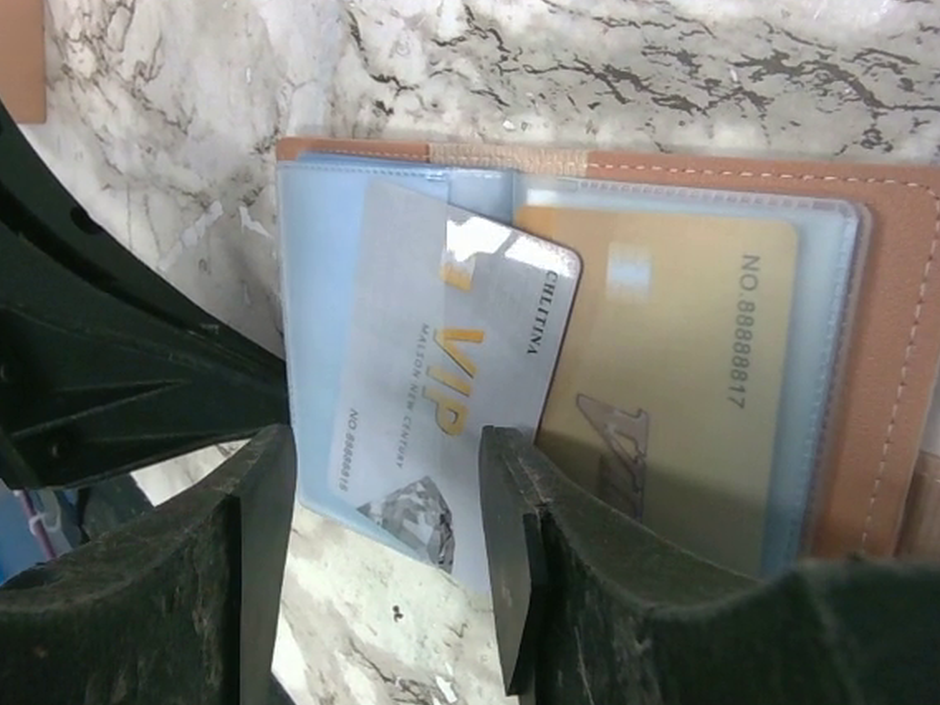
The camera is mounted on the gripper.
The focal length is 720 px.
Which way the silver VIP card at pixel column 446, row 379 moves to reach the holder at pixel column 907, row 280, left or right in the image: right.
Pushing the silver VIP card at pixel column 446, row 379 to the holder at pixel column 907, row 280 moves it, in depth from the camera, closer
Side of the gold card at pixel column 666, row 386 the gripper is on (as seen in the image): left
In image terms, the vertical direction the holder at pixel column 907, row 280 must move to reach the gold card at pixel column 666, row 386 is down.
